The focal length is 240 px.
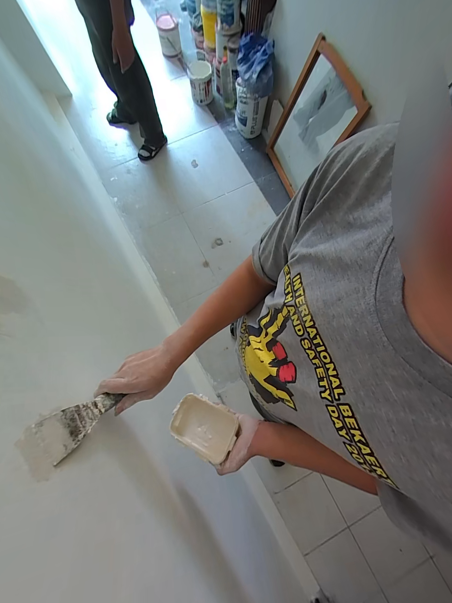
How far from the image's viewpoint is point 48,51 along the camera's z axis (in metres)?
1.794

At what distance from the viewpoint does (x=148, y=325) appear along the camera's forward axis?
1.481m

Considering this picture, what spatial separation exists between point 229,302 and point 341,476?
1.152ft

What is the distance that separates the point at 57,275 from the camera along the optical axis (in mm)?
1438

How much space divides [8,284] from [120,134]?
2.092m

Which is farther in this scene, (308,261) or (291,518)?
(291,518)

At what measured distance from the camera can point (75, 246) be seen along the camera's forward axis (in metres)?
1.480

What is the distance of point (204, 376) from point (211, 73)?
2118mm

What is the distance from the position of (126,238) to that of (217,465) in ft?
5.272

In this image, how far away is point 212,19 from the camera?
1.424m

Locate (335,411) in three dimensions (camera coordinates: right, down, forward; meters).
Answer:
(0.113, 0.113, 0.250)

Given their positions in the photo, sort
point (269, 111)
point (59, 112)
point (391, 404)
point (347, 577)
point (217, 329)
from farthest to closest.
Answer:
point (59, 112)
point (269, 111)
point (347, 577)
point (217, 329)
point (391, 404)

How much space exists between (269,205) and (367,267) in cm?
170.1

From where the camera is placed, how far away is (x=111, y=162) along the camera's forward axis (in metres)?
1.882

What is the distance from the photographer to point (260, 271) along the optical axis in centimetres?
43.0

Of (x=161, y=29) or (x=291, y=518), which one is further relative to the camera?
(x=161, y=29)

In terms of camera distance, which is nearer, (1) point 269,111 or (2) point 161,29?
(1) point 269,111

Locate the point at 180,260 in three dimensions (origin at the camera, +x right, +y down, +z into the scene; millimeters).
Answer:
(-312, -279, 1660)

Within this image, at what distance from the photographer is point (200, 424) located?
0.544m

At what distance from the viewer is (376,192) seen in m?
0.224

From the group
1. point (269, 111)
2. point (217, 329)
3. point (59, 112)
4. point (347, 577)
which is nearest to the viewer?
point (217, 329)

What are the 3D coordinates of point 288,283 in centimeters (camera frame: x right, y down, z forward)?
(7.9, -2.3, 30.6)

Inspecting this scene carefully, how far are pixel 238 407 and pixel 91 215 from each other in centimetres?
148.3
